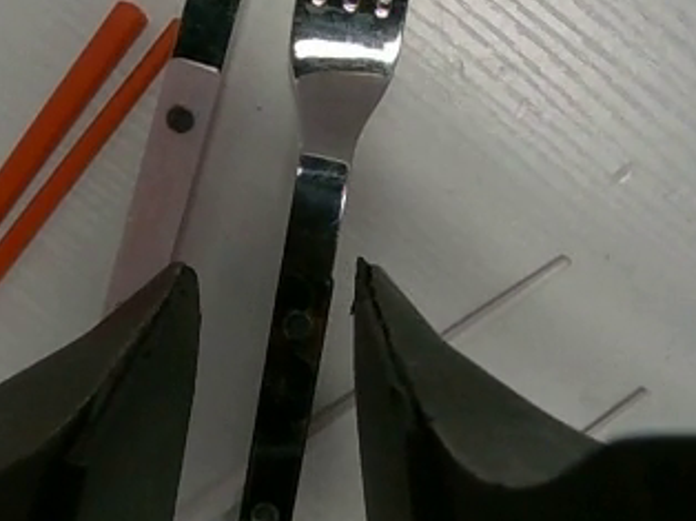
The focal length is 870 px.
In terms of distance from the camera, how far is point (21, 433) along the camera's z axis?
0.08m

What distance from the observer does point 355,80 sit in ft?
0.61

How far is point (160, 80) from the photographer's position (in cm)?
18.9

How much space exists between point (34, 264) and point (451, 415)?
14.1 cm

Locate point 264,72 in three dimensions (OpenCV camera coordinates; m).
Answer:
(-0.018, -0.042, 0.189)

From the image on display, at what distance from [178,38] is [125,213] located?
43 millimetres

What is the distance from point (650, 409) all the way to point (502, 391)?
0.13 m

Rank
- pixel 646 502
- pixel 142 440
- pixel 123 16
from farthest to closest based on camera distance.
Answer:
pixel 123 16, pixel 142 440, pixel 646 502

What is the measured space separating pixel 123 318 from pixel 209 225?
0.278 ft

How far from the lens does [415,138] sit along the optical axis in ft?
0.63

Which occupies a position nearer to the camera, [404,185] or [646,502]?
[646,502]

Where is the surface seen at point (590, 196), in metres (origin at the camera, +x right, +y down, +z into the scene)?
(0.054, -0.015, 0.197)

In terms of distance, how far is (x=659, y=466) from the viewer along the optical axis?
35 mm

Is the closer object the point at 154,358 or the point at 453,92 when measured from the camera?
the point at 154,358

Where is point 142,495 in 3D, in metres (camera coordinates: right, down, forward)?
(-0.022, 0.025, 0.095)

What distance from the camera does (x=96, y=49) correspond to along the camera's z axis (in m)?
0.18

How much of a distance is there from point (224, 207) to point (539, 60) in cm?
7.7

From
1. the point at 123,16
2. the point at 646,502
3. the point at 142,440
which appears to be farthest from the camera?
the point at 123,16

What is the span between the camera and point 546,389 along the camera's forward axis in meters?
0.21

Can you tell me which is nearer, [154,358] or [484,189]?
[154,358]

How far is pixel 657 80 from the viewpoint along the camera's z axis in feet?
0.63

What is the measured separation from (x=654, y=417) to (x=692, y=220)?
48mm

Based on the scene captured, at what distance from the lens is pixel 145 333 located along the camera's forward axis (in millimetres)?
112
